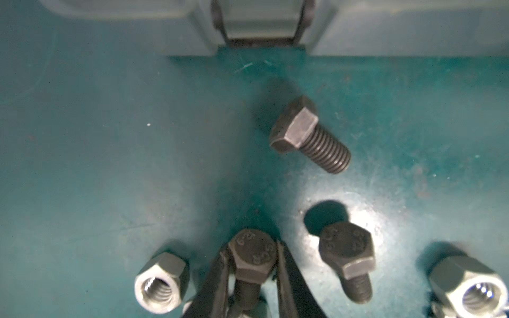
in the cam frame, jaws up or down toward the silver nut at 167,292
[A] down
[B] up
[A]
Which way should I jog the tool to line it up with the silver nut at 167,292, left or right?
[A] right
[B] left
[B]
